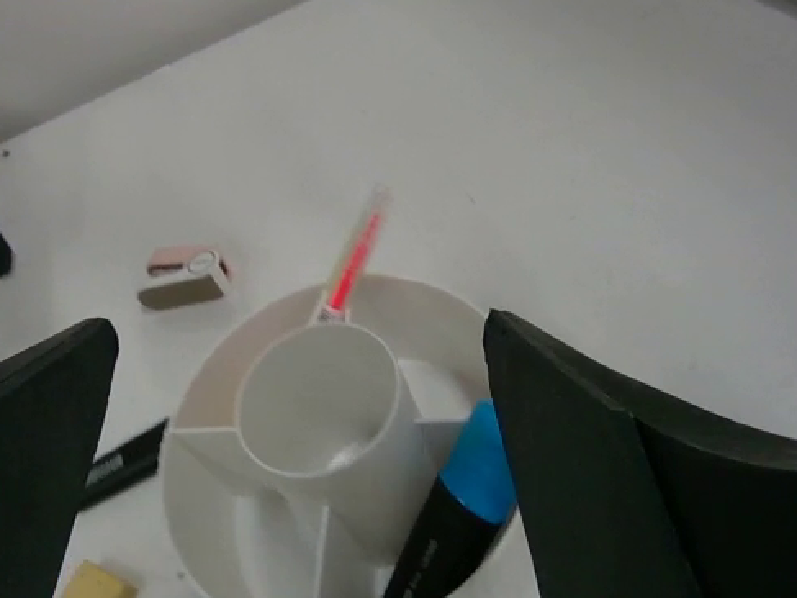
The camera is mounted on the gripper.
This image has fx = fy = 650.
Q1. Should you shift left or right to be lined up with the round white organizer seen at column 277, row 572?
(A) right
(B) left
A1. B

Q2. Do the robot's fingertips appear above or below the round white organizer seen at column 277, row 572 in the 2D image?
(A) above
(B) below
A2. A

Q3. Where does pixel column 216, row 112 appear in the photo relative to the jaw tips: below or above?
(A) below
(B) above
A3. B

